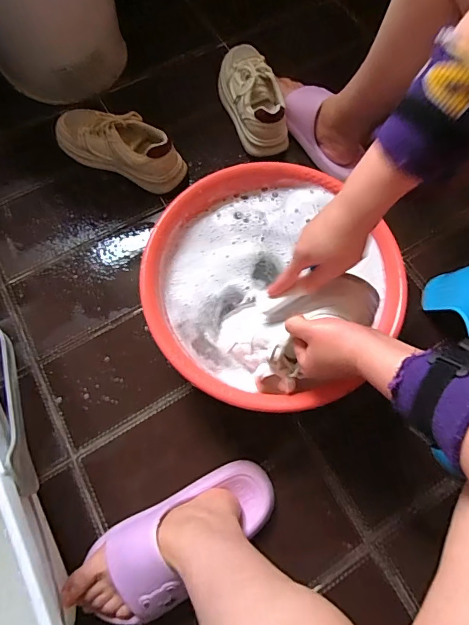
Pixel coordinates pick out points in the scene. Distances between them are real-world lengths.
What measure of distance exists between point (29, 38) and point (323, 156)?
1.795 feet

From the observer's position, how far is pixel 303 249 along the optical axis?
1.422ft

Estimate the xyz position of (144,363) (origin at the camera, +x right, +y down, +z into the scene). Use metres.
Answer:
(-0.139, 0.073, 0.655)

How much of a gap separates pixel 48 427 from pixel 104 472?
0.11m

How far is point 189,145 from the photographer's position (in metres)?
0.92

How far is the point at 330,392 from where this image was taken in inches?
20.73

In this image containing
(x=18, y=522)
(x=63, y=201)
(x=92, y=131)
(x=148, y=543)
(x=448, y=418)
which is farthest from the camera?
(x=63, y=201)

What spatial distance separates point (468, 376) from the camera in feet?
1.11

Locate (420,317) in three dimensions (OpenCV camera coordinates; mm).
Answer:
(312, 4, 705)

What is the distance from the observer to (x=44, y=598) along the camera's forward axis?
0.43 meters

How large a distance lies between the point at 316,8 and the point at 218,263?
67.3cm

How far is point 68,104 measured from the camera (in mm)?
814

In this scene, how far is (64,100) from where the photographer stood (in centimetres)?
79.9

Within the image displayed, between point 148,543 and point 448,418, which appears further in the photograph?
point 148,543

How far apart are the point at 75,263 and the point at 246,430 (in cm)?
39.2

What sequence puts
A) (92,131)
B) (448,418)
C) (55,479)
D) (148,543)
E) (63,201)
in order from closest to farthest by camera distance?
(448,418), (148,543), (55,479), (92,131), (63,201)

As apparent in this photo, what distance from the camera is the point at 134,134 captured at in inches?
27.15

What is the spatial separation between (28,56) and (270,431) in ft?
2.44

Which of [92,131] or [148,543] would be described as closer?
[148,543]

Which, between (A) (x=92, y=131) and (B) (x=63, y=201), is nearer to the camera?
(A) (x=92, y=131)

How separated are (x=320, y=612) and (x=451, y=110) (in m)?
0.39

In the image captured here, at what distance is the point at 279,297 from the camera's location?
1.653ft

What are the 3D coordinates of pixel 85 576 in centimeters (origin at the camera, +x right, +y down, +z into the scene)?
(-17.8, 30.9, 54.4)
